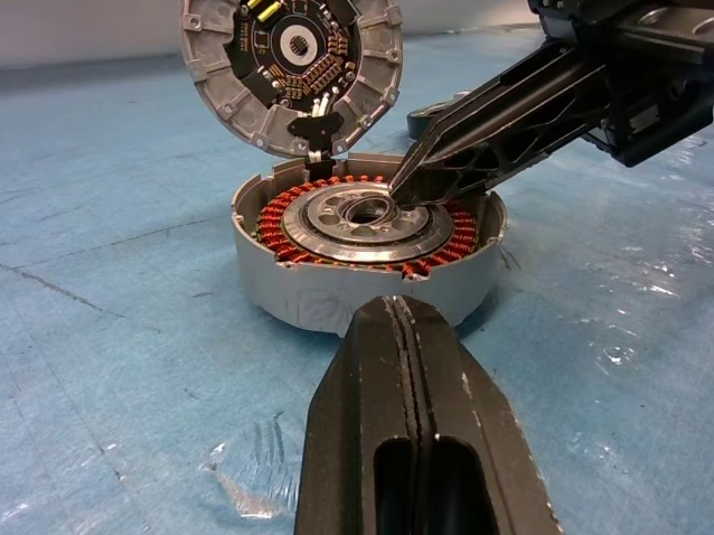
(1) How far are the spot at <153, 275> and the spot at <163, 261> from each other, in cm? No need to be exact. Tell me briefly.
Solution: The Euclidean distance from the spot at <153, 275> to the spot at <163, 261> measures 1 centimeter.
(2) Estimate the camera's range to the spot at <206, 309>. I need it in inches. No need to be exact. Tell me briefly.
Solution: In this image, the depth of the spot at <206, 309> is roughly 6 inches.
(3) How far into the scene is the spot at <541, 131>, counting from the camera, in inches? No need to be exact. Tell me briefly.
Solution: Looking through the camera, the spot at <541, 131> is about 5 inches away.
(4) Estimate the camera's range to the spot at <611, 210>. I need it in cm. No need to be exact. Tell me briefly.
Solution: The distance from the camera to the spot at <611, 210> is 23 centimeters.
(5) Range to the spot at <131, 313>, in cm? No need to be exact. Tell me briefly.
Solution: The spot at <131, 313> appears at a camera distance of 15 centimeters.
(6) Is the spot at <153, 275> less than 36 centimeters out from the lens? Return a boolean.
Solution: true
